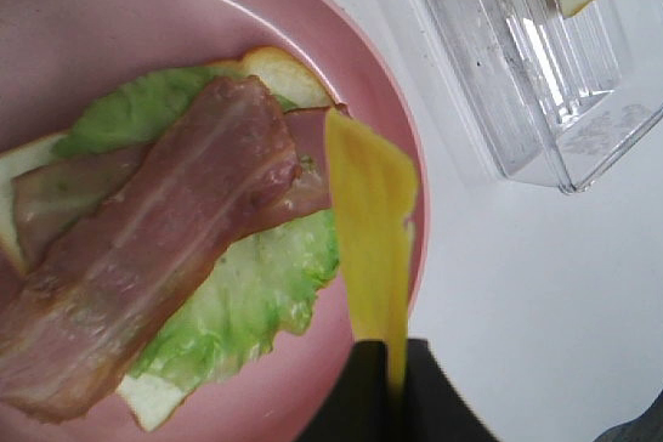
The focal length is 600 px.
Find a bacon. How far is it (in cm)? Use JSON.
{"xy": [109, 282], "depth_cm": 20.2}
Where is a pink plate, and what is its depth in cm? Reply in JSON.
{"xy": [88, 26], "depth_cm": 22.3}
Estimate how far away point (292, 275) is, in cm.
24.7
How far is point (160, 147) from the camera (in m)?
0.212
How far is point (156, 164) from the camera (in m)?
0.210
